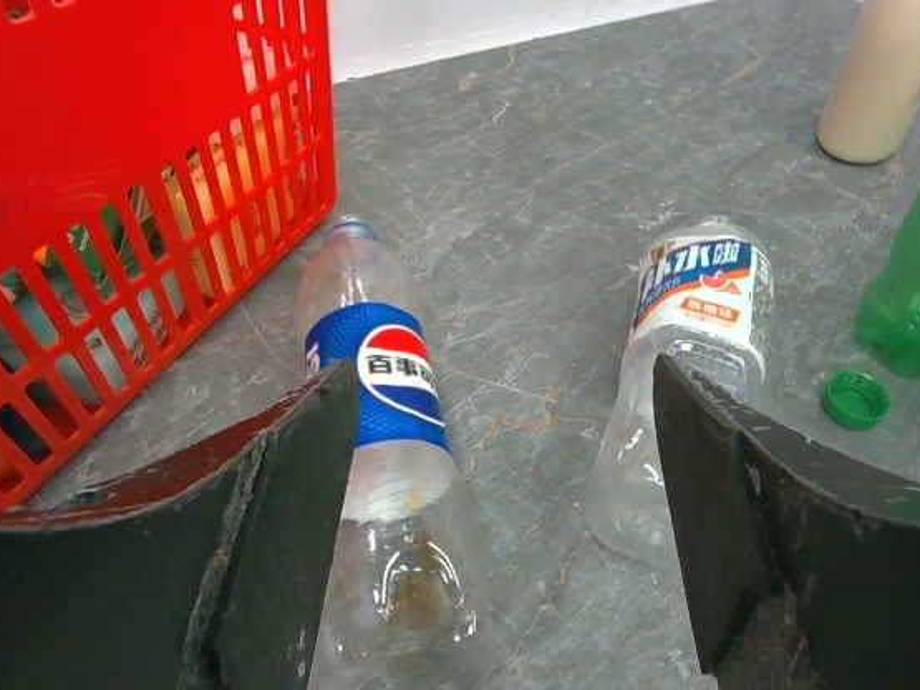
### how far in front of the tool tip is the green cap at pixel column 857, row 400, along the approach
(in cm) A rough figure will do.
Approximately 9 centimetres

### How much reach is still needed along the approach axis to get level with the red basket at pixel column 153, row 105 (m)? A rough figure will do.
Approximately 0.15 metres

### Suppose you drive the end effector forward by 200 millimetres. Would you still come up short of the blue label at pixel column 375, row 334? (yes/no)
No

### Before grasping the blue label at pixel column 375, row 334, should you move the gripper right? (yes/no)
No

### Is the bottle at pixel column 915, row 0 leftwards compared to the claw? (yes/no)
No

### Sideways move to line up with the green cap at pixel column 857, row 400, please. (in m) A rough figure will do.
Right 0.18 metres

